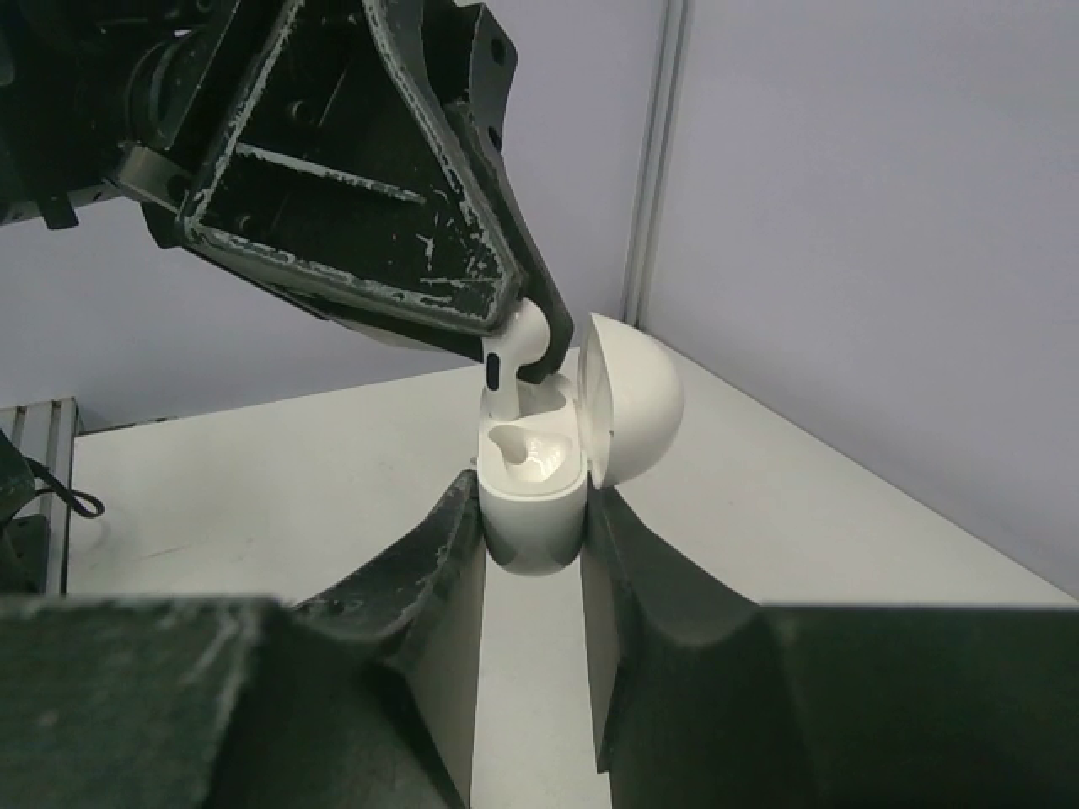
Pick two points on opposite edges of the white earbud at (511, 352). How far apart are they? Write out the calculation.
True span ≈ 2.3 cm
Opposite edges: (487, 411), (532, 304)
Apparent span = √((532 - 487)² + (411 - 304)²) = 116 px
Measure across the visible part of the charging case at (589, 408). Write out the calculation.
True span ≈ 4.7 cm
Opposite edges: (485, 530), (649, 338)
Apparent span = √((649 - 485)² + (530 - 338)²) = 253 px
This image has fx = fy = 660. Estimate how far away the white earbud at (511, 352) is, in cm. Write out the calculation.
Depth = focal length × true span / apparent span = 660 × 2.3 / 116 = 13.1 cm
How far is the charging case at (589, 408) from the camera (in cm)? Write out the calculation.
Depth = focal length × true span / apparent span = 660 × 4.7 / 253 = 12.3 cm
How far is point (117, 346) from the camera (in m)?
0.687
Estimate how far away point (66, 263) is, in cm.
62.9
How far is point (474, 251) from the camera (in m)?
0.128
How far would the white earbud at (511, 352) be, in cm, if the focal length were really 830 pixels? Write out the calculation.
Depth = focal length × true span / apparent span = 830 × 2.3 / 116 = 16.5 cm
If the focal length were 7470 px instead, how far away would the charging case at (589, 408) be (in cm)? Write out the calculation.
Depth = focal length × true span / apparent span = 7470 × 4.7 / 253 = 138.8 cm
